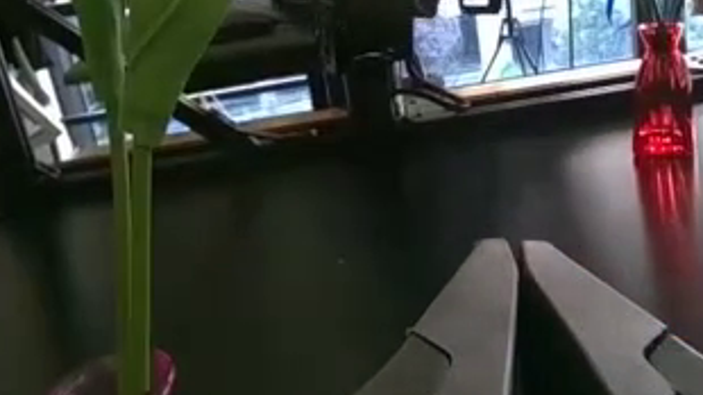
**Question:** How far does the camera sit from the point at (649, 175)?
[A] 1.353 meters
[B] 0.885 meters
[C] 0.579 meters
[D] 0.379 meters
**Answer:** [C]

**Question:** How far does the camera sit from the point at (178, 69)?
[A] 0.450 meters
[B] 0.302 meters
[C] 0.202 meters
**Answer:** [C]

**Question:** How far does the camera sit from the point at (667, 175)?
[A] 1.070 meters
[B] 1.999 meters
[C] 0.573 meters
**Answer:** [C]

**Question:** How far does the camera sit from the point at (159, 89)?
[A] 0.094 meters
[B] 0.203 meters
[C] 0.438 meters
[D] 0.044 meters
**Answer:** [B]

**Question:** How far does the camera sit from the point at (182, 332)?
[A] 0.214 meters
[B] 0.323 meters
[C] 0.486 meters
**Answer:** [C]

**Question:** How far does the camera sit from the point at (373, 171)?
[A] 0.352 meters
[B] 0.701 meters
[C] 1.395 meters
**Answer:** [B]

